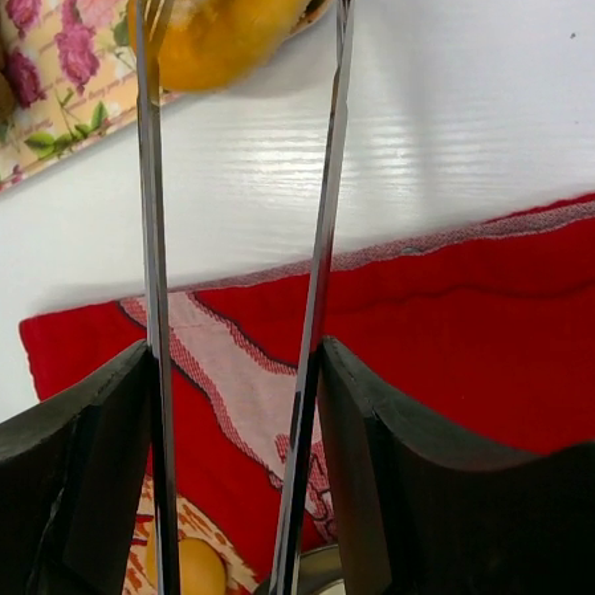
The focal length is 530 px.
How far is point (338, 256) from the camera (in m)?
0.24
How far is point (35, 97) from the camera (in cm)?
31.2
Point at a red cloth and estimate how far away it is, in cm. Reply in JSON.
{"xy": [528, 324], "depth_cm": 20.7}
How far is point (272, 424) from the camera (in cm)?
27.6
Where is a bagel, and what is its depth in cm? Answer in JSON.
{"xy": [236, 5], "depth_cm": 19.6}
